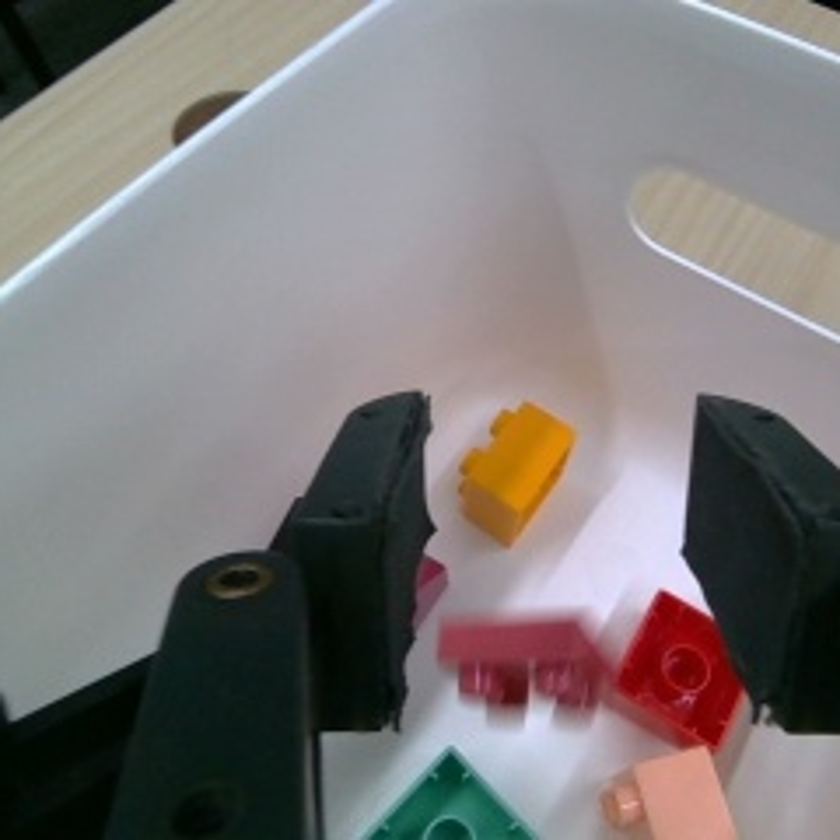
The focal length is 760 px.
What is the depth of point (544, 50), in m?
0.161
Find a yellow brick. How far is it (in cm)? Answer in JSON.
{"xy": [516, 470], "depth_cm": 21.9}
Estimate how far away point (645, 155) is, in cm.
17.3
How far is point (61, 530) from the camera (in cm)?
13.6
